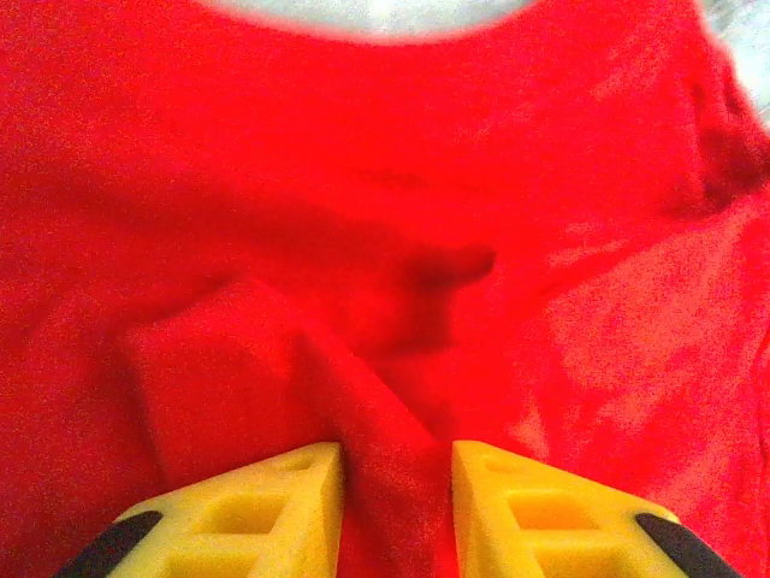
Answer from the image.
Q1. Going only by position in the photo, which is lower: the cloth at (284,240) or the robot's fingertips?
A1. the robot's fingertips

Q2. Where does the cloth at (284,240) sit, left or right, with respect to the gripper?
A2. left

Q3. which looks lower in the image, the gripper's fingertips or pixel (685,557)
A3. pixel (685,557)

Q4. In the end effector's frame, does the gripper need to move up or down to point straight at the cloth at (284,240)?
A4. up

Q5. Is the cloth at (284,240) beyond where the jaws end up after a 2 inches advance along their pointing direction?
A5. nope

